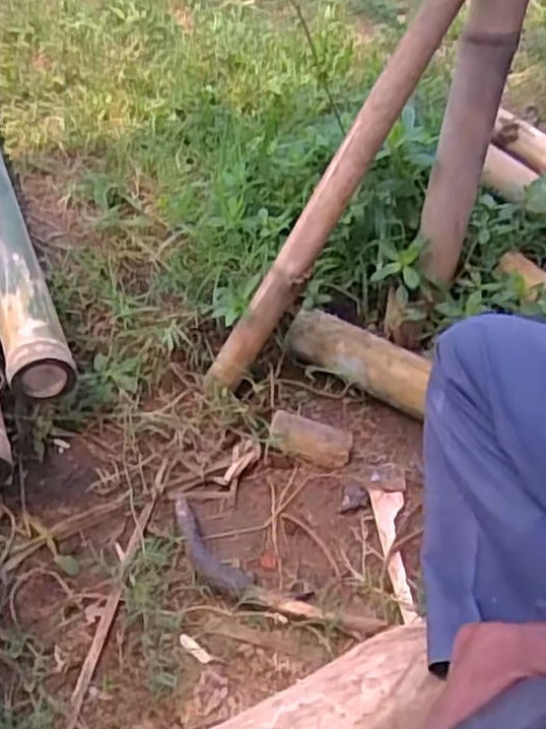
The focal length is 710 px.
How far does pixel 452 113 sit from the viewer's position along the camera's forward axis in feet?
2.499

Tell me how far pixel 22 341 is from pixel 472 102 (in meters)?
0.529

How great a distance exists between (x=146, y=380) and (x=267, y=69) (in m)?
0.675

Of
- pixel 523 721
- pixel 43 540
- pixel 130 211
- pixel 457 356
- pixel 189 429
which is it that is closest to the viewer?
pixel 523 721

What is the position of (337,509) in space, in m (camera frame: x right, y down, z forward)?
(0.065, 0.147, 0.755)

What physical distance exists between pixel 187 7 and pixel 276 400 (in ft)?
3.305

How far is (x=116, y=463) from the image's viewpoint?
0.744 m

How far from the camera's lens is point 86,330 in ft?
2.796

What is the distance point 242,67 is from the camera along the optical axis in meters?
1.196

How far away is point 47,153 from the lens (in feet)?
3.350

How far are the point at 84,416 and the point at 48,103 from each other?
0.629 m

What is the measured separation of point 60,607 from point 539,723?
1.552 ft

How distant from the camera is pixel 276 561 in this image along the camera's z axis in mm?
703

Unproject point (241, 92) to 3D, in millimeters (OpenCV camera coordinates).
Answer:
(-54, -457, 1155)

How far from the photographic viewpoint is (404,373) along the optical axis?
32.42 inches

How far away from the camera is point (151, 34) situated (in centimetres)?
130.2

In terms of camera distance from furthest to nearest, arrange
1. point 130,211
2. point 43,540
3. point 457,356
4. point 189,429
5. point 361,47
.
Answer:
point 361,47
point 130,211
point 189,429
point 43,540
point 457,356

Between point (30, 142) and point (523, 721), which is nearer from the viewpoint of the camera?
point (523, 721)

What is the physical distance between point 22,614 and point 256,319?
373mm

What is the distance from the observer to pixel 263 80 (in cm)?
118.4

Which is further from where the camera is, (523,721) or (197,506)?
(197,506)

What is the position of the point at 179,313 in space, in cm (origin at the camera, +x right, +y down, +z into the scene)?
(-11.5, -6.3, 85.9)

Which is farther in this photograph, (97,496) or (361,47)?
(361,47)
